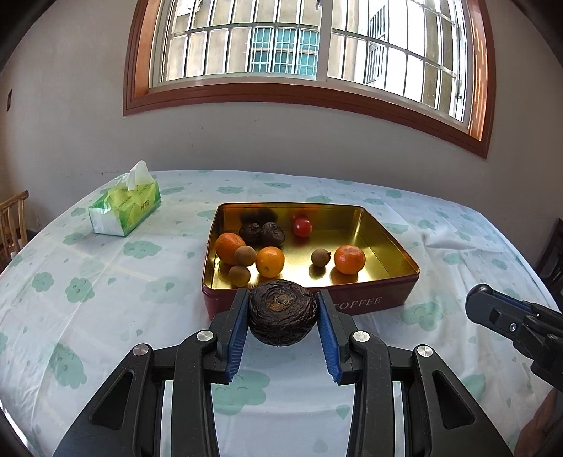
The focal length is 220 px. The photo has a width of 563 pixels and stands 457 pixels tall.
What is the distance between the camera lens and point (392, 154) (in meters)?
0.682

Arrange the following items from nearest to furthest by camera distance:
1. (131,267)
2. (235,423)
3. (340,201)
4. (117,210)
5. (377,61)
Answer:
1. (235,423)
2. (131,267)
3. (117,210)
4. (340,201)
5. (377,61)

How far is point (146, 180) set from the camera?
351 millimetres

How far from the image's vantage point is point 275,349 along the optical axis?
17.9cm

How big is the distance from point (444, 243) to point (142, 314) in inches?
20.85

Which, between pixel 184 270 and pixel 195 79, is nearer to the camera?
pixel 184 270

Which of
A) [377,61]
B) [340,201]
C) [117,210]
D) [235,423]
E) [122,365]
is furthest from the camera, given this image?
[377,61]

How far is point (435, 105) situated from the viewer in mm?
736

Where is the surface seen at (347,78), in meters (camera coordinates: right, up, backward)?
(0.279, 0.643, -0.744)

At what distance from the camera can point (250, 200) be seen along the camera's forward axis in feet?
1.502

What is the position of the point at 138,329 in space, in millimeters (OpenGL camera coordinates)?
(-147, -101, -171)

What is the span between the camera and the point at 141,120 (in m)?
0.651

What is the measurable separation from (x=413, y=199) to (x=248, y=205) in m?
0.527

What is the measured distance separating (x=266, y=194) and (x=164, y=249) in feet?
0.889

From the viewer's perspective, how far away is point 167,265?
26.3 cm

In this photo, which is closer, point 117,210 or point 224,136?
point 117,210

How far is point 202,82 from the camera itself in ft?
2.098

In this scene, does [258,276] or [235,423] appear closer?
[235,423]

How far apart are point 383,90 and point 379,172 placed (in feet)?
1.133

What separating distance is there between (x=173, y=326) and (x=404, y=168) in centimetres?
83.0

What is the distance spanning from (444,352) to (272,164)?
705 mm

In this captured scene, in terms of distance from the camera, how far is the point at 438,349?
0.555ft

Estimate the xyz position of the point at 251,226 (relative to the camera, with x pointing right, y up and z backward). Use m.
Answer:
(-0.044, 0.004, -0.320)
